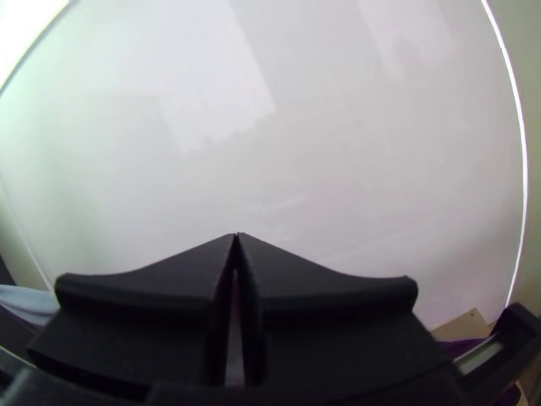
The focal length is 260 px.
Q1. In this picture, how far from the camera is the spot at <346, 358>?
A1. 3.5 cm

Q2. Which is more close to camera, the spot at <188, 13> or the spot at <54, 158>?
A2. The spot at <188, 13>

Q3. Which would the camera see as farther away: the spot at <38, 53> or the spot at <123, 292>?
A3. The spot at <38, 53>

Q4. i need the depth for the spot at <309, 164>
A4. 54.9 cm

Q5. Measure how far the spot at <309, 164> and the spot at <123, 292> are from each other.
A5. 53.3 cm

